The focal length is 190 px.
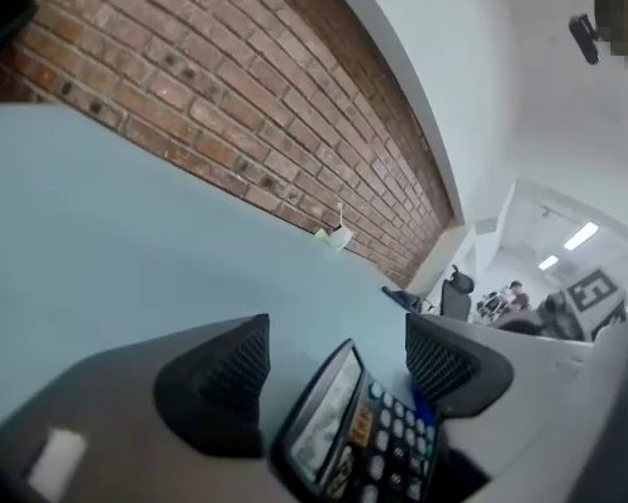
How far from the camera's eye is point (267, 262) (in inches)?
13.02

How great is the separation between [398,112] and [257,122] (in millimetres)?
579

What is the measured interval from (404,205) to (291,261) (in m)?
0.835

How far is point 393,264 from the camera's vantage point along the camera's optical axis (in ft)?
4.028

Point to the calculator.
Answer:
[348, 442]

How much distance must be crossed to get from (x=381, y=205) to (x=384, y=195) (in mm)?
53

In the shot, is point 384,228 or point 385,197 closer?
point 385,197

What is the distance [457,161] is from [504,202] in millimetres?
904

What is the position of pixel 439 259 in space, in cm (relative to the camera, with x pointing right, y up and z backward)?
(104.7, -8.8, -140.2)

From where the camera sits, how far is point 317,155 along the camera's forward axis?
0.582m

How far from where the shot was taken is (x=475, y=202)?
3.960 ft

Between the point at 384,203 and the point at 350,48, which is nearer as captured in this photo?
the point at 350,48

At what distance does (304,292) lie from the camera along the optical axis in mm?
319

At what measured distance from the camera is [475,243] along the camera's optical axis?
63.80 inches

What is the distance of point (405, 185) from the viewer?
0.883 meters

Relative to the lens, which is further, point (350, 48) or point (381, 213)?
point (381, 213)

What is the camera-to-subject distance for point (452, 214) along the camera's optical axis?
55.06 inches

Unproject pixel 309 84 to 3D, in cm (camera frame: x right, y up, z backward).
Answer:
(-2.9, 48.3, -43.7)
